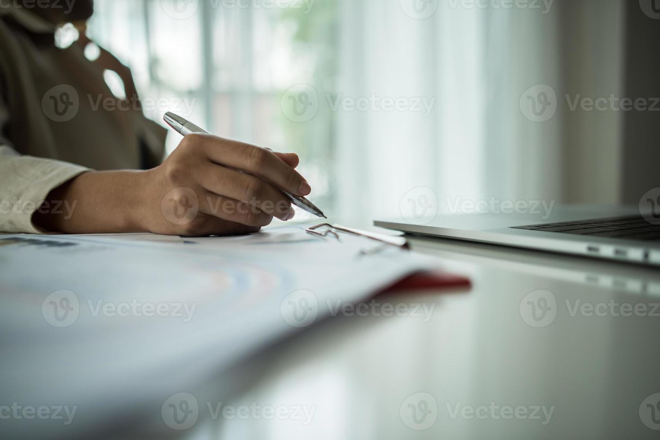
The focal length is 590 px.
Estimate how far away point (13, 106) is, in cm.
52.9
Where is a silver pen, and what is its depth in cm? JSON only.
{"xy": [193, 129], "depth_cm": 39.0}
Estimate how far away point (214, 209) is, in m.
0.34
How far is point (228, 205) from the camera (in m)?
0.34
